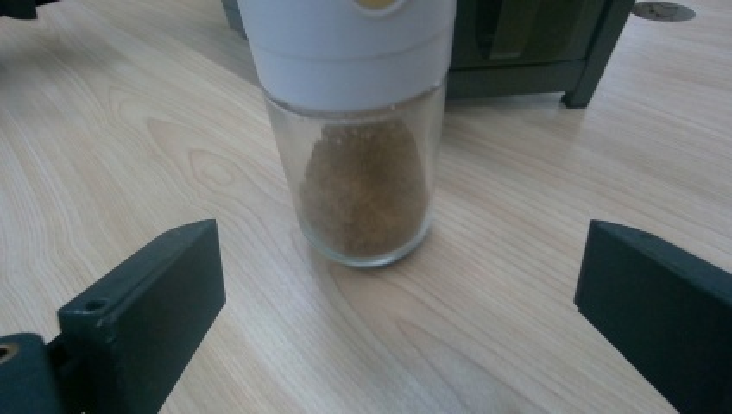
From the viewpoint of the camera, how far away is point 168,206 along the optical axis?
0.612 ft

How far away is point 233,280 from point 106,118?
6.84 inches

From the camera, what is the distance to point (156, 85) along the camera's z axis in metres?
0.275

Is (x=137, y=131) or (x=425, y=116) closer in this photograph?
(x=425, y=116)

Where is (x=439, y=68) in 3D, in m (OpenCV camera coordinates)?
(0.019, -0.036, 0.097)

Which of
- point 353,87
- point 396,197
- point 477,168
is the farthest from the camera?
point 477,168

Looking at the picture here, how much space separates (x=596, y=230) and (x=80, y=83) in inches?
13.66

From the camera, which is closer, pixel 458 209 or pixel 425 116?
pixel 425 116

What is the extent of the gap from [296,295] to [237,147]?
4.29 inches

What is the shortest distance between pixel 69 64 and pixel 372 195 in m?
0.328

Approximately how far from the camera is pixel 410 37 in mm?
84

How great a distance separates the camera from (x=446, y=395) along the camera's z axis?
12.0 cm

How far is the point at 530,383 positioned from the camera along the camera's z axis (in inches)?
4.78

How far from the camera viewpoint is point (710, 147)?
0.636 ft

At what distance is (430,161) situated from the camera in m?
0.125

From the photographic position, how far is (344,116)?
9.7 centimetres

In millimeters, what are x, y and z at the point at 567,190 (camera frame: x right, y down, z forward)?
(97, -9, 179)

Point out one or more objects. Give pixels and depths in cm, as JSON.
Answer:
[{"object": "counter", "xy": [130, 147], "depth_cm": 22.2}, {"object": "white-capped spice jar", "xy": [363, 138], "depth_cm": 10.3}]
